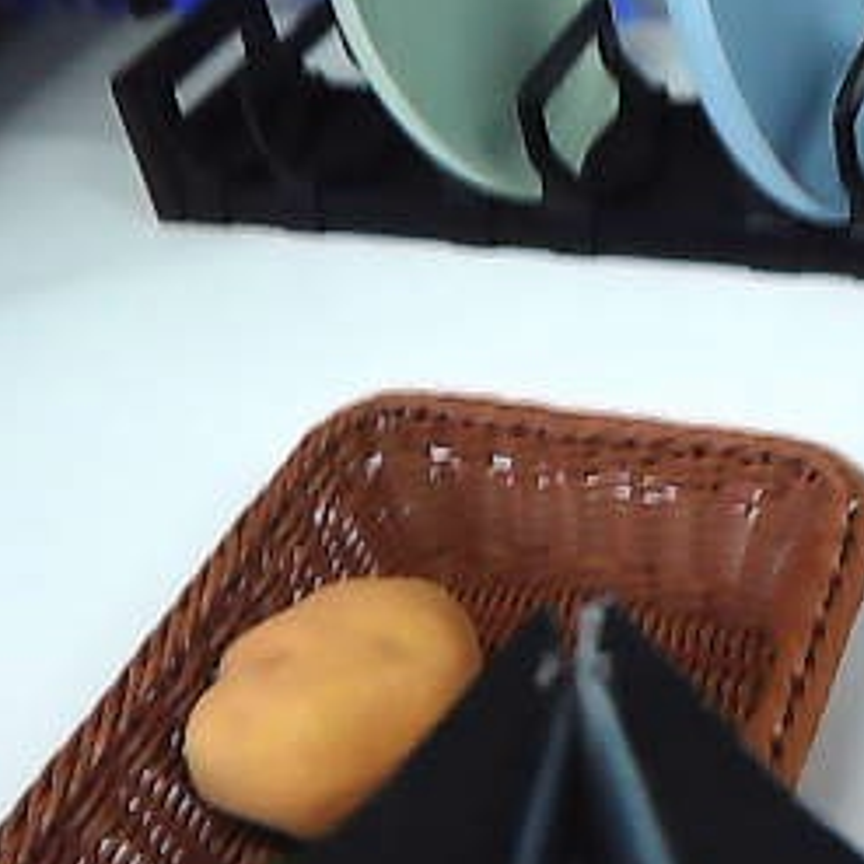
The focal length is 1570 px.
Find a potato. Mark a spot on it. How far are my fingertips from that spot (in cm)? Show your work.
Where the fingertips would meet: pixel (589, 723), depth ≈ 12.3 cm
Potato: pixel (330, 697), depth ≈ 41.3 cm
Ahead = object depth − fingertip depth = 41.3 − 12.3 = 29.0 cm
Right of the fingertips ≈ -6.6 cm
Down from the fingertips ≈ 6.3 cm
Total distance = √(ahead² + right² + down²) = √(29.0² + (-6.6)² + 6.3²) = 30.4 cm
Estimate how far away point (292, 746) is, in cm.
40.7
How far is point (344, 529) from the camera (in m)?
0.511
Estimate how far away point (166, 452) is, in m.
0.622
